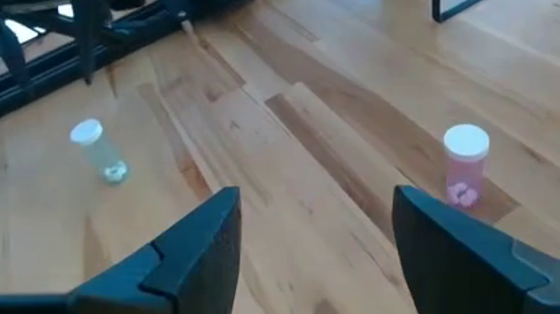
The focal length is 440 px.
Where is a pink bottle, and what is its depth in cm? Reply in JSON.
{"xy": [467, 139], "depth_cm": 27.1}
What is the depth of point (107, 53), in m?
0.564
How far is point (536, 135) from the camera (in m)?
0.335
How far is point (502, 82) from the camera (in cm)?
38.2
